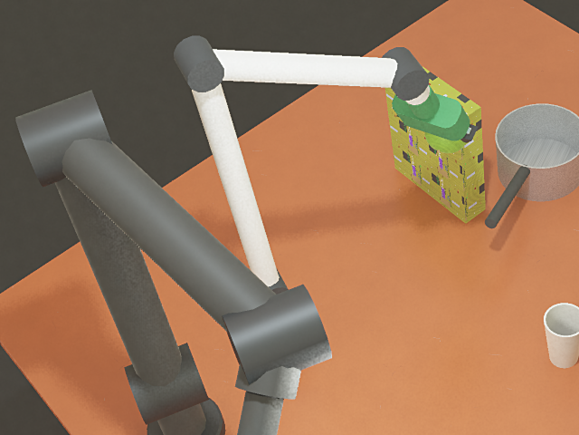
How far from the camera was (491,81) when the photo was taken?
2.497 meters

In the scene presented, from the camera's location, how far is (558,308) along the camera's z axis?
198.2 cm

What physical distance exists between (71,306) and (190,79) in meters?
0.775

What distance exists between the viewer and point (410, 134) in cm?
223.6

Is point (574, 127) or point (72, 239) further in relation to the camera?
point (72, 239)

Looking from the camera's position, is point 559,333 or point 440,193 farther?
point 440,193

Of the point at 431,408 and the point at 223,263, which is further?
the point at 431,408

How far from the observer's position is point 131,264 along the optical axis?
68.11 inches

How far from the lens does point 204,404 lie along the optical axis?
6.695ft

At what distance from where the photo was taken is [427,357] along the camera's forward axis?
2075 millimetres

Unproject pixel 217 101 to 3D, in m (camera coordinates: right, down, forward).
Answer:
(-0.103, -0.166, 1.705)

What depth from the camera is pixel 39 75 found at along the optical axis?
4.044 m

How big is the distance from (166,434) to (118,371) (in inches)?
8.56

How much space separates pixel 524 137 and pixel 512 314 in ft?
1.381

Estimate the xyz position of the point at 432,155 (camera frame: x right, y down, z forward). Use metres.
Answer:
(0.265, -0.115, 2.208)

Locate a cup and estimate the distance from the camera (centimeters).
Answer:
(563,334), 202.7 centimeters

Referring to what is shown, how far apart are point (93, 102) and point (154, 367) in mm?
468

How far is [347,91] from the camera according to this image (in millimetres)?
2542
